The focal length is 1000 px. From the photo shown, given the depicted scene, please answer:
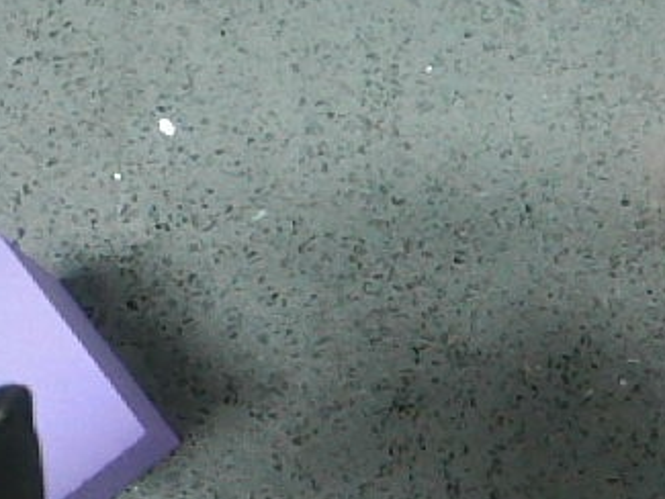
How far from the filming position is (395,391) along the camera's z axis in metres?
0.294

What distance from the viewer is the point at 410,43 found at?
12.49 inches

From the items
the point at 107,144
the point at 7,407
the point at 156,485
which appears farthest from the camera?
the point at 107,144

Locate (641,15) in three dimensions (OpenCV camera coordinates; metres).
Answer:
(0.101, -0.076, 0.322)

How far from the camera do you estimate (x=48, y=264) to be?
299 millimetres

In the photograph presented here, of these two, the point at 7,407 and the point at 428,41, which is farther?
the point at 428,41

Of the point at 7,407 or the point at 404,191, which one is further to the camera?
the point at 404,191

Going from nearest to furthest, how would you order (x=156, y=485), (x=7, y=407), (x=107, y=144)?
(x=7, y=407)
(x=156, y=485)
(x=107, y=144)

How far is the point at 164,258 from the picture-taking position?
300 millimetres

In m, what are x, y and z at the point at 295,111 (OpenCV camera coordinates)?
(-0.011, -0.043, 0.311)

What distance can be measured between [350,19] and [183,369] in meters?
0.121

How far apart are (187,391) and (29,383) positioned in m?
0.066

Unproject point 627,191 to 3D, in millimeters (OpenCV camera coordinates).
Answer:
(91, -18, 308)

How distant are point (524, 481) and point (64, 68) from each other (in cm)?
18.5

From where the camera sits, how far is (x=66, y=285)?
0.974 feet

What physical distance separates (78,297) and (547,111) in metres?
0.153

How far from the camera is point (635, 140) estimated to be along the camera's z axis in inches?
12.29

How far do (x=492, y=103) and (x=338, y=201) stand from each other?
0.058m

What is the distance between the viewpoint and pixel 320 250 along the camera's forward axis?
0.991ft

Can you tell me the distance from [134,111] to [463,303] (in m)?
0.116

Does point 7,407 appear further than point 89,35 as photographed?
No

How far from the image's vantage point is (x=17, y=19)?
31.5cm

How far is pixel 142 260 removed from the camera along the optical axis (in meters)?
0.300
